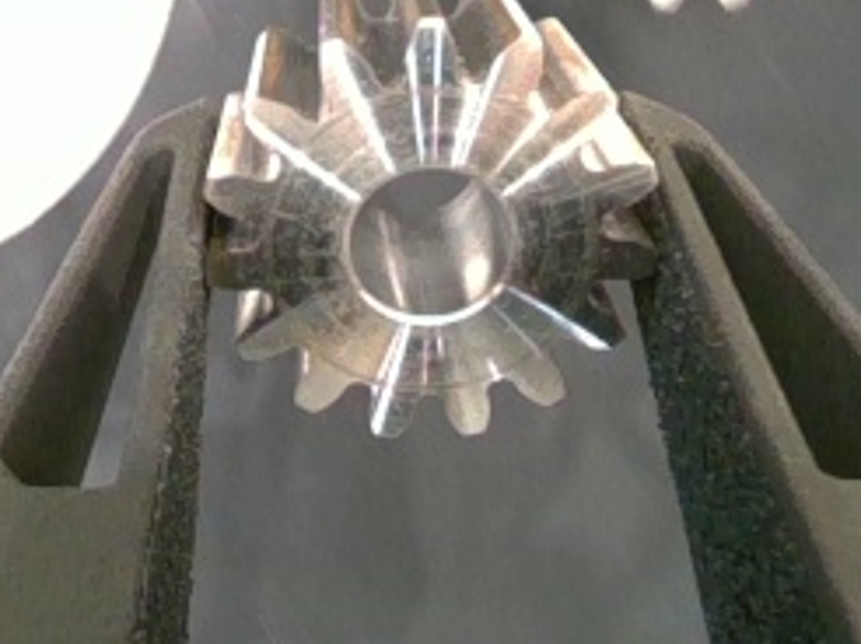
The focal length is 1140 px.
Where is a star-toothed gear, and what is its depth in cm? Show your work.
Position in the image: (425, 176)
Opposite edges: (215, 208), (649, 191)
Size in the image = sqrt((649 - 215)^2 + (208 - 191)^2) = 434 px
Physical size ≈ 3.9 cm
Depth = focal length * physical size / size in the image = 1140 * 3.9 / 434 = 10.2 cm
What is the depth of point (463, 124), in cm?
9.7
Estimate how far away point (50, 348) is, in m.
0.09
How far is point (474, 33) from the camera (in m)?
0.10
